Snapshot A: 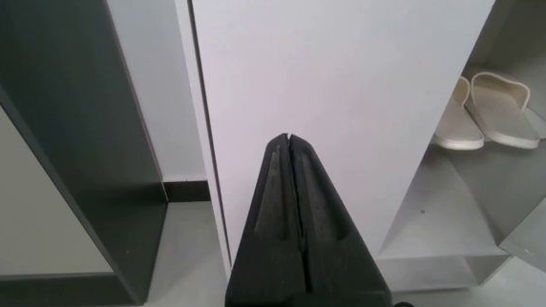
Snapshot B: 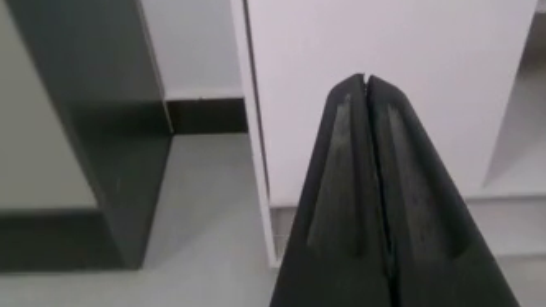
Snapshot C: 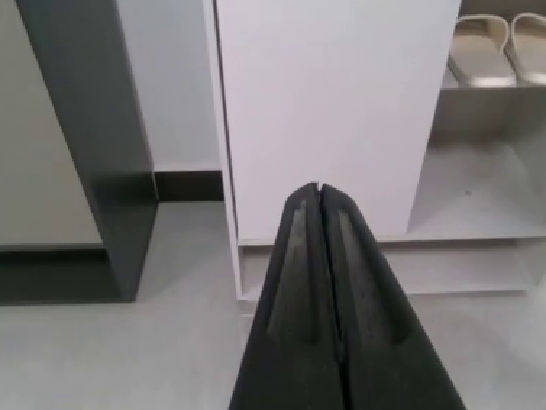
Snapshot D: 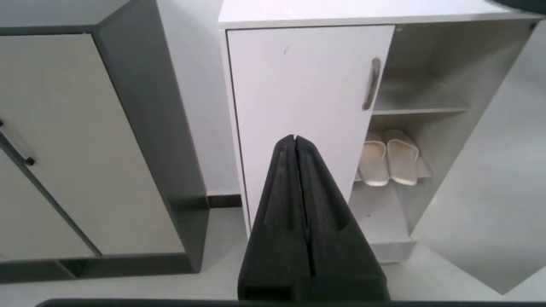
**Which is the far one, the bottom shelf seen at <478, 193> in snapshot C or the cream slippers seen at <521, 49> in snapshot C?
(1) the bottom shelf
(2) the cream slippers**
1

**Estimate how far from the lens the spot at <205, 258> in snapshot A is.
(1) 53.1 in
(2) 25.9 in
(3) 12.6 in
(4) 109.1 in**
2

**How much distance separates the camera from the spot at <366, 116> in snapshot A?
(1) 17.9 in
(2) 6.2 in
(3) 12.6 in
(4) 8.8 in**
3

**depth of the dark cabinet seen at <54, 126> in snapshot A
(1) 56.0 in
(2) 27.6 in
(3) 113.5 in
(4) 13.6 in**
4

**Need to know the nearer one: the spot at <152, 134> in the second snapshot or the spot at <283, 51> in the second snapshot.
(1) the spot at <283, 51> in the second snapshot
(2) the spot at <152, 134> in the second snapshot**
1

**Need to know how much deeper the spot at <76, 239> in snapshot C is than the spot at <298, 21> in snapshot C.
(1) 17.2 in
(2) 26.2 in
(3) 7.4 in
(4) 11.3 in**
3

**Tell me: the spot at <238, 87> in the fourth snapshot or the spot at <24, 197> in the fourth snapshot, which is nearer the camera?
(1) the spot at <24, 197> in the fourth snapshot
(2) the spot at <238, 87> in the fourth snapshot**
2

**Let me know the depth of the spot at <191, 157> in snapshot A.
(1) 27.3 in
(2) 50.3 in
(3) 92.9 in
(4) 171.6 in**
1

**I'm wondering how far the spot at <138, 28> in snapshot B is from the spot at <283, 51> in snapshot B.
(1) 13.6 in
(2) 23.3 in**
1

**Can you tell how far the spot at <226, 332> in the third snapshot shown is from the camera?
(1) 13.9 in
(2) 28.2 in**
2

